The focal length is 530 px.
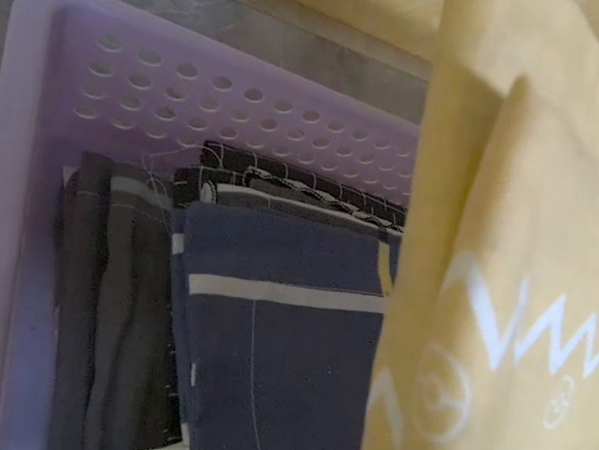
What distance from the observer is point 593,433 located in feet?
0.435

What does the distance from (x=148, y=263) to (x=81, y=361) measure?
0.046 meters

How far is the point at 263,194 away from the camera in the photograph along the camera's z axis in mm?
260

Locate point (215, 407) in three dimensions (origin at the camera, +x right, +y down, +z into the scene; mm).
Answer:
(-30, 65, 201)

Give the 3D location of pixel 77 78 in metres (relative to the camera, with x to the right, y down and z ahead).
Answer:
(-0.087, -0.054, 0.244)

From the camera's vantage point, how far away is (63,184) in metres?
0.261

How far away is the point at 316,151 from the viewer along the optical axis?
291 millimetres

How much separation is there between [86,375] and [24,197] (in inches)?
2.99

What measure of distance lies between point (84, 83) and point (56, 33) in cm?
3.3

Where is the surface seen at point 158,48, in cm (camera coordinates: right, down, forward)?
(-5.2, -6.3, 23.1)

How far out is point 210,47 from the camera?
23.5 cm

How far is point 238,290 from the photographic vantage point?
0.229m

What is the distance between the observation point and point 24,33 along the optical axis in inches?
7.78

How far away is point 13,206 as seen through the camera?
0.176 m

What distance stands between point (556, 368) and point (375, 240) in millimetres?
166

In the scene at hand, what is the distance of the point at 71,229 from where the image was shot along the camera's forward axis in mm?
245

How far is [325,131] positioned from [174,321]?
117 millimetres

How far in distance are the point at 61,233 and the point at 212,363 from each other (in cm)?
9.3
